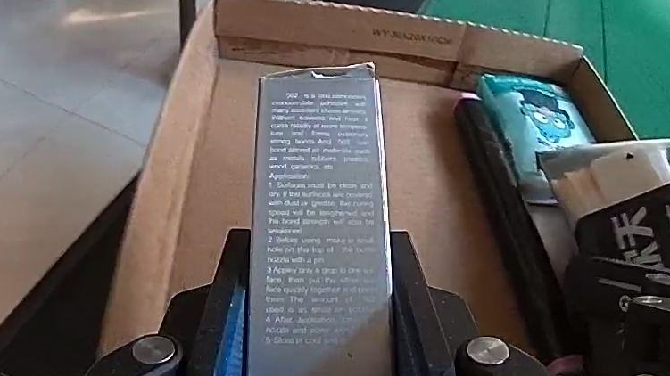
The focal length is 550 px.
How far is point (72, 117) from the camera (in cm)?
135.3
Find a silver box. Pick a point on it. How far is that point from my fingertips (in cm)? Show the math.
Where the fingertips would meet: at (313, 264), depth ≈ 13.1 cm
Silver box: at (320, 277), depth ≈ 9.7 cm
Forward = object depth − fingertip depth = 9.7 − 13.1 = -3.4 cm
Right of the fingertips ≈ 0.1 cm
Down from the fingertips ≈ -0.6 cm
Total distance = √(forward² + right² + down²) = √((-3.4)² + 0.1² + (-0.6)²) = 3.5 cm
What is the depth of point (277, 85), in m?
0.121
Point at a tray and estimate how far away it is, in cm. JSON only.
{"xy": [198, 179], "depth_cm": 22.0}
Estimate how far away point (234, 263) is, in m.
0.102
